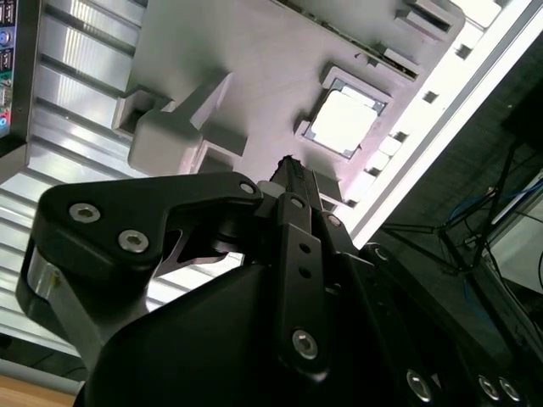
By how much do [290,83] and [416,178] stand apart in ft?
0.495

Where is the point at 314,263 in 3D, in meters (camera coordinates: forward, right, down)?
(0.092, 0.012, 0.017)

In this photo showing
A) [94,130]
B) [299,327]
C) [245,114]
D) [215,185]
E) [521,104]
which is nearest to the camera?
[299,327]

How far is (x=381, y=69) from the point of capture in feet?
0.802

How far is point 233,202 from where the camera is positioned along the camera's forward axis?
0.354 feet

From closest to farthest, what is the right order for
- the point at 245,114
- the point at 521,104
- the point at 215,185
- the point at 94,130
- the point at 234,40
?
the point at 215,185, the point at 234,40, the point at 245,114, the point at 94,130, the point at 521,104

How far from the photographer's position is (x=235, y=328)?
0.070m

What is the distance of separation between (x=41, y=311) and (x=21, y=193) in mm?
338

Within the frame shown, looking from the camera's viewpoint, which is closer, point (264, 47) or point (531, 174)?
point (264, 47)

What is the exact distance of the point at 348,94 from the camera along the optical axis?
0.864 feet

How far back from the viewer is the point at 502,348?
5.687 ft

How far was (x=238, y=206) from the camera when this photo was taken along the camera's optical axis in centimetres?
11.0

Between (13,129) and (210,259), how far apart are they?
0.285 meters

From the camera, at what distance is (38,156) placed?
0.327 meters

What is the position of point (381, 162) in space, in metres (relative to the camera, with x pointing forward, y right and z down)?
(0.313, 0.104, -0.036)

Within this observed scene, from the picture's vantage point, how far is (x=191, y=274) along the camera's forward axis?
0.401 m

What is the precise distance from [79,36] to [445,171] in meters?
1.243

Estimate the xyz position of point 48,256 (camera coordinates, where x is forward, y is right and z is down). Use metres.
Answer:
(0.074, -0.049, 0.012)

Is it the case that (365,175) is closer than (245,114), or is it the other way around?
(245,114)

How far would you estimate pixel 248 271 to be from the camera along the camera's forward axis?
0.088m

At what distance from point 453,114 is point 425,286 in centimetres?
141.5

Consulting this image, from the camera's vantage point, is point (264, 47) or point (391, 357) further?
point (264, 47)

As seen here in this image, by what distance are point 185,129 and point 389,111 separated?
7.48 inches
